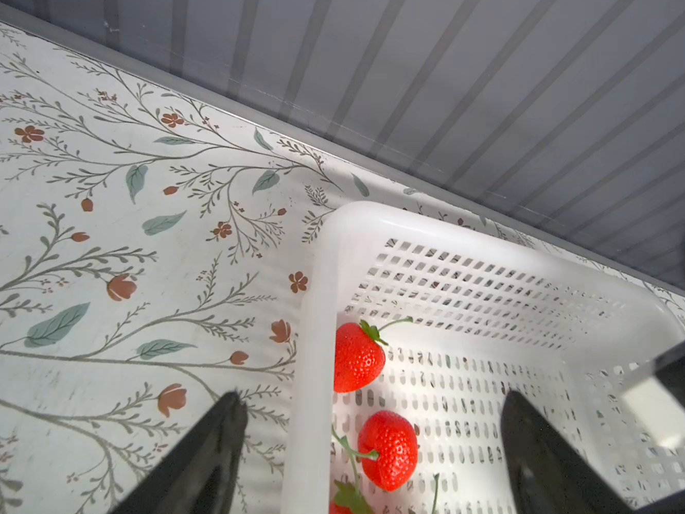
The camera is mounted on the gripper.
<question>How far away along the pointing direction is the strawberry at pixel (386, 436) from the gripper fingertips? Roughly is fine. Spell it out.</question>
<answer>sixty-nine millimetres</answer>
<question>Should you shift left or right to be lined up with the white basket at pixel (526, 322)?</question>
<answer>right</answer>
<question>Find how much the strawberry at pixel (386, 436) is above or below the end effector axis, per the wrist camera. Roughly is fine. Spell it out.</question>
<answer>down by one hundred twenty-three millimetres</answer>
<question>By how much, and which way, is the strawberry at pixel (386, 436) off to the side of the gripper? Roughly is fine. Spell it out.</question>
<answer>right by ten millimetres</answer>
<question>Tell me whether the jaws would still fall short of the white basket at pixel (526, 322) once pushed 90 millimetres along their axis. Reply YES or NO.</question>
<answer>YES</answer>
